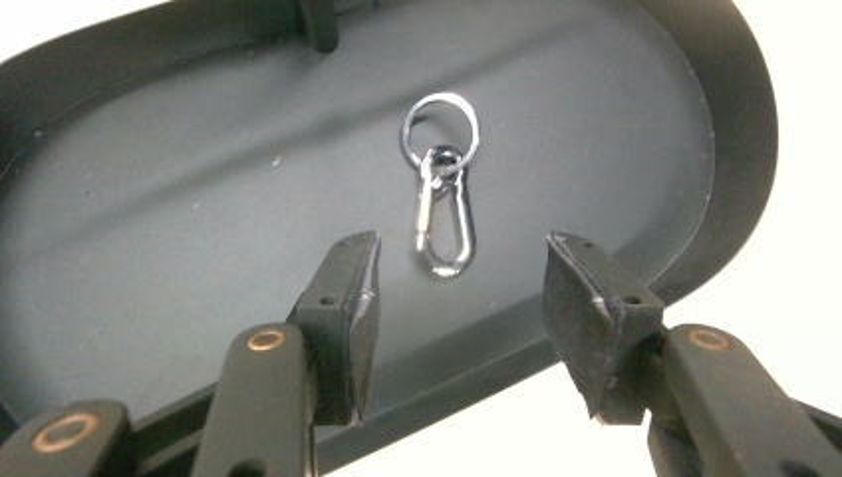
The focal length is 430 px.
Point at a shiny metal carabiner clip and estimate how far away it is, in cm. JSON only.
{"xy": [439, 185], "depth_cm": 16.8}
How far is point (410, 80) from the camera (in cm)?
17.3
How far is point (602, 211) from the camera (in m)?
0.17
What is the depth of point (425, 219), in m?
0.17
